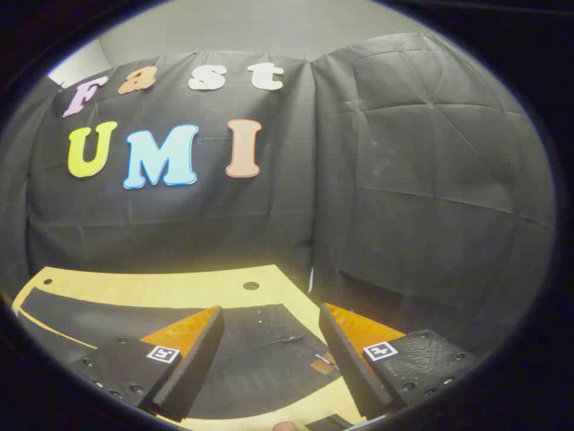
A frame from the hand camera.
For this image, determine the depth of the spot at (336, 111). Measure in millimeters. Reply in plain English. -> The camera sees the spot at (336, 111) at a depth of 762 mm.
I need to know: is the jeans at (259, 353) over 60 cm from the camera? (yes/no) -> no
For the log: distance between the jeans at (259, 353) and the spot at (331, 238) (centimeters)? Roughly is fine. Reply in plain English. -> The estimated distance from the spot at (331, 238) to the jeans at (259, 353) is 62 cm.
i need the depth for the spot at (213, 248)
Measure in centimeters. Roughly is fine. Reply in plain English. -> Along the camera's viewing axis, the spot at (213, 248) is 74 cm out.
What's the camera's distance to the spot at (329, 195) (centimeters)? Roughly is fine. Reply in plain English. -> Measured from the camera, the spot at (329, 195) is 82 cm away.
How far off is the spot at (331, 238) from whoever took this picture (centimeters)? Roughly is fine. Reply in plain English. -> The spot at (331, 238) sits 81 cm from the camera.
